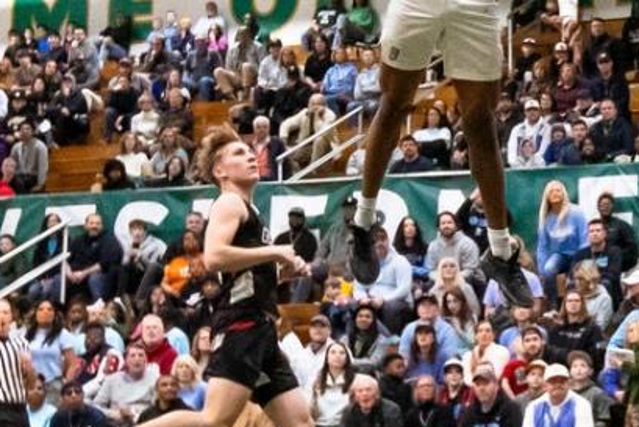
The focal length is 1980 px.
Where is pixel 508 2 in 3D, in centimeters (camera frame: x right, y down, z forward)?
(285, -318, 2966)

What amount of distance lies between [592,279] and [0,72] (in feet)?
53.3

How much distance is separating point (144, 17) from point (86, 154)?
7735mm

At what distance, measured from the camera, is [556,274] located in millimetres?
17575

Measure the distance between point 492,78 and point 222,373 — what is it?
1.71 metres

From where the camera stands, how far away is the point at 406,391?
16.2 meters

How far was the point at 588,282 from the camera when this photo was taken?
661 inches

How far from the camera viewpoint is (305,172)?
2157 centimetres

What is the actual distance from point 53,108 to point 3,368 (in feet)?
36.1

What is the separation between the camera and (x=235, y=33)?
31754 millimetres

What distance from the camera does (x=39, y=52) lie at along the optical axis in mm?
31567

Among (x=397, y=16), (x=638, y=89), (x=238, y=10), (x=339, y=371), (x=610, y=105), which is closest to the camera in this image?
(x=397, y=16)

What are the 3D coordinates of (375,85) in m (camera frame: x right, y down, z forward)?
(0.67, -1.53, 23.67)

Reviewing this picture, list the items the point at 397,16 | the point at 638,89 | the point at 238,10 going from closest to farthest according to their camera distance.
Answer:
the point at 397,16, the point at 638,89, the point at 238,10

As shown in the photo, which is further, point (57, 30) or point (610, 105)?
point (57, 30)

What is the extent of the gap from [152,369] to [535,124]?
200 inches

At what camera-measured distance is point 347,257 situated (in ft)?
61.8

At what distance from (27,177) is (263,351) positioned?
16.8 m

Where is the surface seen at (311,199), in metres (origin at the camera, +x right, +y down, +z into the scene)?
(-0.08, -0.14, 19.82)

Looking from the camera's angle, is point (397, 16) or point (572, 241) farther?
point (572, 241)

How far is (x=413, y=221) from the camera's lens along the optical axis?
61.1 feet

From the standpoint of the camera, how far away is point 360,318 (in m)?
17.3
